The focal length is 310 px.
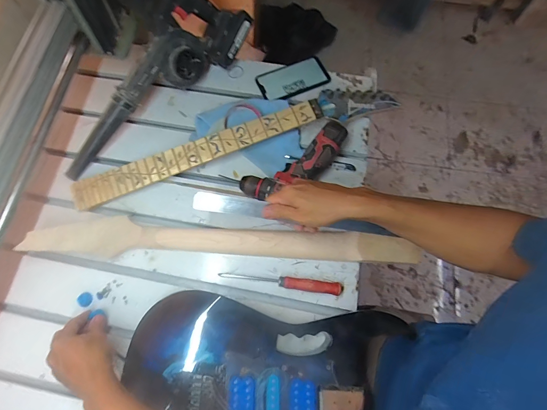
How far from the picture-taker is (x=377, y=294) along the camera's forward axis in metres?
1.356

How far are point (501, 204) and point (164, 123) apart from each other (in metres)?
1.528

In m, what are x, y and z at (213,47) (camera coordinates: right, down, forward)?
(-0.125, -0.326, 0.632)

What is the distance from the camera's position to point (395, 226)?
447mm

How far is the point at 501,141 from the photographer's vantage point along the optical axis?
5.201 ft

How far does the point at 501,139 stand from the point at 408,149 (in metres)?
0.444

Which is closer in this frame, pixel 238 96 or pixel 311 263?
pixel 311 263

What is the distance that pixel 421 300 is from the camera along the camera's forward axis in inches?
53.81

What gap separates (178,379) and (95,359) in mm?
127

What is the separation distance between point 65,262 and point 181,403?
1.070 ft

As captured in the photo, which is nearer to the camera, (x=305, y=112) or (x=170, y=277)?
(x=170, y=277)

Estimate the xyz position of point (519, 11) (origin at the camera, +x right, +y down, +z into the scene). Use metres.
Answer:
(1.249, -0.995, 1.745)

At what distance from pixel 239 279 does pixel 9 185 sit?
0.390 meters

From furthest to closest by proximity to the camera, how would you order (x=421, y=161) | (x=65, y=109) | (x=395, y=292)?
(x=421, y=161) > (x=395, y=292) > (x=65, y=109)

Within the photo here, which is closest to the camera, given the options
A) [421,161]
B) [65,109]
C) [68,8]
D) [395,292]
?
[68,8]

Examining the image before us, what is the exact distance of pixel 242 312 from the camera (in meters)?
0.498

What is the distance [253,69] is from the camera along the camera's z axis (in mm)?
698

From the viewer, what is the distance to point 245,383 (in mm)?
459

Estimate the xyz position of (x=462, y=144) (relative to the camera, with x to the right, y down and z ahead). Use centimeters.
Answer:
(88.1, -28.7, 157.7)

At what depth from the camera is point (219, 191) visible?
23.95 inches

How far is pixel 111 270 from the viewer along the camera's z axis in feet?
1.787

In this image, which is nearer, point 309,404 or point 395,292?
point 309,404

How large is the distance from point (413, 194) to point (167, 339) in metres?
1.368
